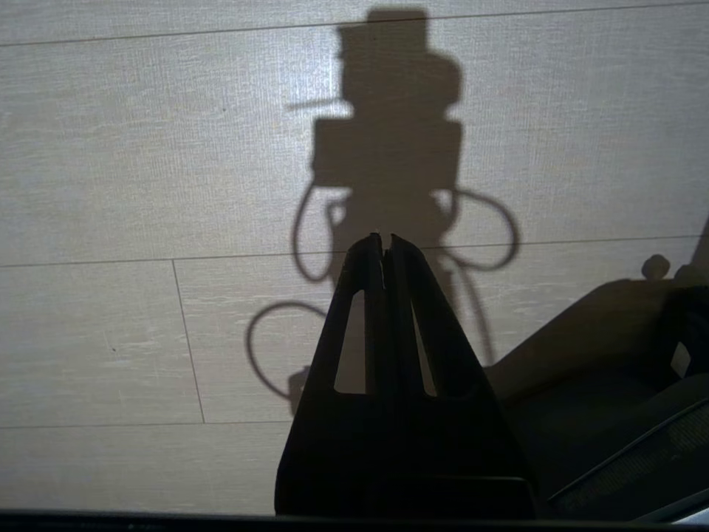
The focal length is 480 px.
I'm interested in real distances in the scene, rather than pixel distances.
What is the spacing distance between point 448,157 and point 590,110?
12.4 centimetres

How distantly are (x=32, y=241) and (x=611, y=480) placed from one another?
518mm

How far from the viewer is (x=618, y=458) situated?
309 mm

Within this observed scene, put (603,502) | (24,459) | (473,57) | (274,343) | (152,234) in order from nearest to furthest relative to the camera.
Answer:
(603,502) → (473,57) → (152,234) → (274,343) → (24,459)

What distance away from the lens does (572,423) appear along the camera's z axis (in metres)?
0.428

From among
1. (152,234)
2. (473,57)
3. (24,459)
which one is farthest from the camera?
(24,459)

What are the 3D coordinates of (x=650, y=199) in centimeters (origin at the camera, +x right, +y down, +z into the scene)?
(26.8, -6.1, 44.1)

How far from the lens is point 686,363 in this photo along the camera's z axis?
42.1 centimetres

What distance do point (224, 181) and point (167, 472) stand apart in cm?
35.4

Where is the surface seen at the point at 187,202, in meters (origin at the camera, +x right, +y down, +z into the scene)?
(-0.154, -0.059, 0.436)

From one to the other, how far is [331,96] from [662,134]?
0.943 ft

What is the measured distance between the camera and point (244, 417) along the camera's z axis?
1.705ft

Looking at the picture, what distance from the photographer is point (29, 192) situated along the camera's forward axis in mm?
432

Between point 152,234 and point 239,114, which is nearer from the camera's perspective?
point 239,114

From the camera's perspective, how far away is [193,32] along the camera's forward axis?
0.388 meters

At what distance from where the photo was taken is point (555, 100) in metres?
0.410

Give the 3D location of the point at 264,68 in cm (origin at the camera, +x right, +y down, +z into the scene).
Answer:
(-7.6, -16.5, 39.8)

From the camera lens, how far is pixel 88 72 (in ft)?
1.304

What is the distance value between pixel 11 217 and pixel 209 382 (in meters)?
0.248

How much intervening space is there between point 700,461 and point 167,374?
1.492 feet

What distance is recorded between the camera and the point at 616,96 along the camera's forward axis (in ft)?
1.343

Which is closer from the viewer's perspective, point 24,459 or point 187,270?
point 187,270

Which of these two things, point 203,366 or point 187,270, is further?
point 203,366
